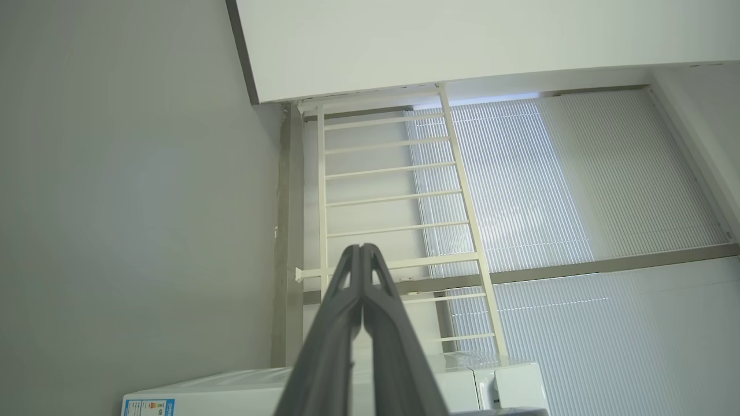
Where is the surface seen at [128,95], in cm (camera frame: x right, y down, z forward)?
(-55.6, -25.0, 65.1)

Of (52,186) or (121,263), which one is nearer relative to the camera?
(52,186)

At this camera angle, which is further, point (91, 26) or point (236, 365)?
point (236, 365)

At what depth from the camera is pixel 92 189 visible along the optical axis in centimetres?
54.1

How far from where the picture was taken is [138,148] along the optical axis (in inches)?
26.18

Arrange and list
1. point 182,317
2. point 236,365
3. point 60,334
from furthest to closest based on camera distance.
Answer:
point 236,365 > point 182,317 > point 60,334

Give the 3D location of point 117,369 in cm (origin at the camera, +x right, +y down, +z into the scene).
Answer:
(-48.5, 33.2, 53.7)

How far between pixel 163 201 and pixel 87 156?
0.209 meters

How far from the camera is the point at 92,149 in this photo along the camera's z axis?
1.801 ft

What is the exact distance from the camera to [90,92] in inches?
21.93

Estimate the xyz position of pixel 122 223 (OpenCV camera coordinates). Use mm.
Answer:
(-519, 49, 598)

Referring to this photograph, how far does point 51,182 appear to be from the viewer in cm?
46.7

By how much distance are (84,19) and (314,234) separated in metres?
1.185

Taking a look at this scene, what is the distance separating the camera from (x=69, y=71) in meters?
0.513

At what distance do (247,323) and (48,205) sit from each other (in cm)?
72.5

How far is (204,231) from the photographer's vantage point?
0.877 meters

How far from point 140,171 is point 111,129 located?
10.8 cm

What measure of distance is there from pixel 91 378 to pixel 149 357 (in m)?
0.135

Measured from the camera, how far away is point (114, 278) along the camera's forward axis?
0.562 m

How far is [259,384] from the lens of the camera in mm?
553

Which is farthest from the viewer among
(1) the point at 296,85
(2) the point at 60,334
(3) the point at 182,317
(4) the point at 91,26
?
(1) the point at 296,85

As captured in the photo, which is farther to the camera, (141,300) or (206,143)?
(206,143)

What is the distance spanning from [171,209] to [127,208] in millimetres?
135
